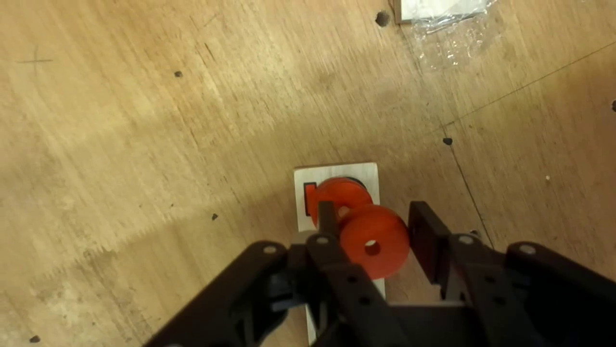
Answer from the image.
- Work out how far the spot at (x=91, y=123) is from the camera's viewpoint. Answer in inches. Just the number.
= 8.6
- How much distance lies between the spot at (x=454, y=15) and the spot at (x=307, y=100), point to point? Answer in inches. Just the number.
= 4.0
- How far from the camera would you say the spot at (x=454, y=15) is? Answer in inches. Just the number.
= 8.5
- Which of these is closer to the viewer: the spot at (x=108, y=189) or the spot at (x=365, y=257)?
= spot at (x=365, y=257)
- Say the depth of the spot at (x=371, y=120). Answer in inches. Just the number.
= 9.1
- How far does the spot at (x=307, y=100) lie from the point of view of this shot? Answer in inches. Just the number.
= 8.9
